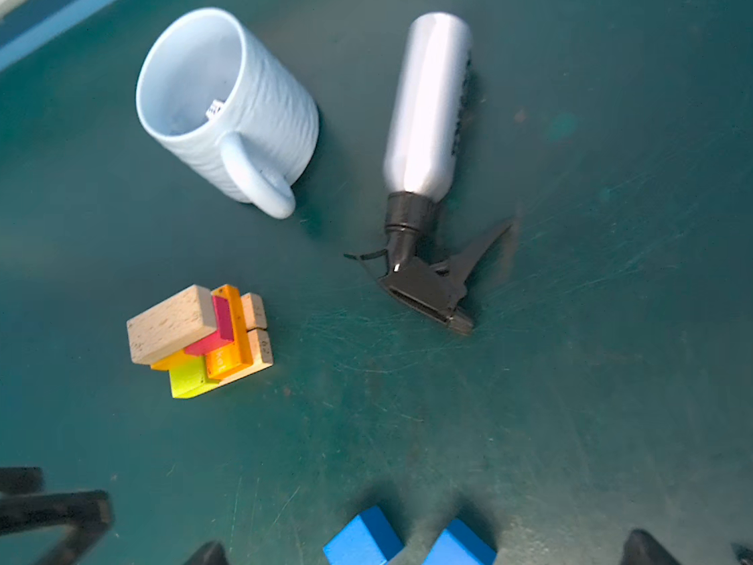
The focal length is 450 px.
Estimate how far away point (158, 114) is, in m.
0.32
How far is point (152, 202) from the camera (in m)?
0.40
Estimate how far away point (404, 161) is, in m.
0.28
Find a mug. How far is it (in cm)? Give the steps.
Pixel: (227, 110)
Edge pixels: (191, 167), (276, 59)
Size in the image = sqrt((276 - 191)^2 + (167 - 59)^2) = 137 px
True size: about 9.0 cm
Depth = focal length * true size / size in the image = 450 * 9.0 / 137 = 29.6 cm
